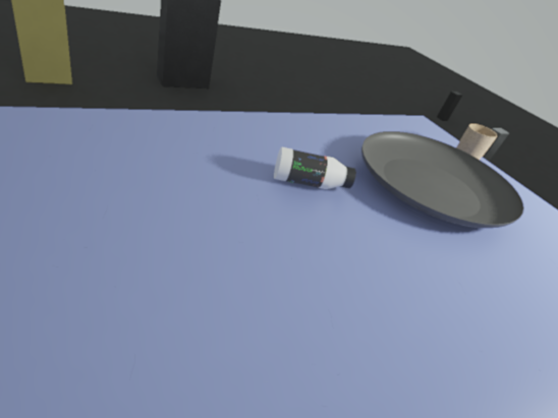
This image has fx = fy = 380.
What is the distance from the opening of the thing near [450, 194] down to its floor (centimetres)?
around 2.8 cm

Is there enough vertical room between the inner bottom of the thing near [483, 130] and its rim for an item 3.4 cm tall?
yes

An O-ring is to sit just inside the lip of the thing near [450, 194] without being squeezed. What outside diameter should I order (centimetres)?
around 25.1 cm

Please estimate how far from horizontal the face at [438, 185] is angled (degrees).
around 0 deg

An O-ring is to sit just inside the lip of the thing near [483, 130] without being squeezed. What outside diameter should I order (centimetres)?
around 4.7 cm

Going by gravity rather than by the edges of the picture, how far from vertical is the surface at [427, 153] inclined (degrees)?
around 68 deg

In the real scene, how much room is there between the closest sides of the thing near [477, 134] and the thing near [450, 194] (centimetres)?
around 2.9 cm

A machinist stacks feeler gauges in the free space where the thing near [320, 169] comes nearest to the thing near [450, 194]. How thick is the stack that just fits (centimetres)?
around 3.6 cm

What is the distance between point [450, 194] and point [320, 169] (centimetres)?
around 24.6 cm

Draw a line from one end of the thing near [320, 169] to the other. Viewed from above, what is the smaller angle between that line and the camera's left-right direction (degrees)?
around 1 deg

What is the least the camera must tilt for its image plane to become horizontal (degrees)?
around 54 deg

